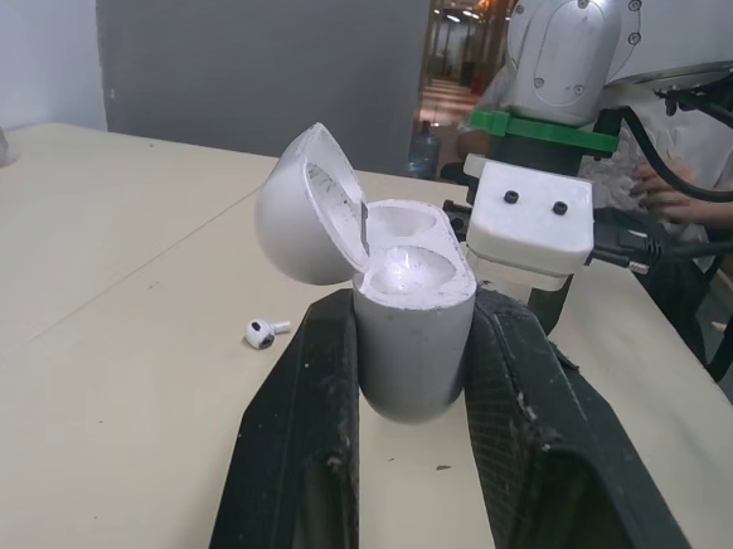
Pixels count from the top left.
[request] Give the 3D distance separating point (553, 5) and point (331, 314).
[reply] approximately 20 cm
[request] Say whether the earbud case located at (409, 353) is located less than 10 cm from the camera that shot this.
[reply] yes
[request] Point (416, 61) nearer to the lens than point (331, 314)?
[reply] no
[request] how far away is point (375, 319) from the camera in this shot
[reply] approximately 8 cm
